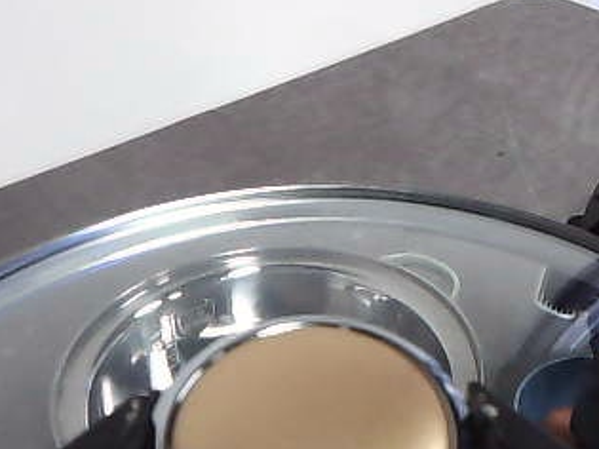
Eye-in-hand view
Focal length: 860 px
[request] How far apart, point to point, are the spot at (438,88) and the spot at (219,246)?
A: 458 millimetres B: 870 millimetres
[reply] B
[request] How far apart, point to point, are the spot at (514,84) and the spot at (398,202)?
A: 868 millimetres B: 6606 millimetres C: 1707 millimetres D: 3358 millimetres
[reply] A
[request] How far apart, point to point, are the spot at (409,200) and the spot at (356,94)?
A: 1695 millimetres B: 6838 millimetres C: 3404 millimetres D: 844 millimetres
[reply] D
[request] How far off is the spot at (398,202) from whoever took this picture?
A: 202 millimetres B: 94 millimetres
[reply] A
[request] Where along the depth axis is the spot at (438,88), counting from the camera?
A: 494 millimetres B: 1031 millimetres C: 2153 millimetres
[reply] B
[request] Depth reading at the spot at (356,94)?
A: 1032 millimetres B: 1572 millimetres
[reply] A
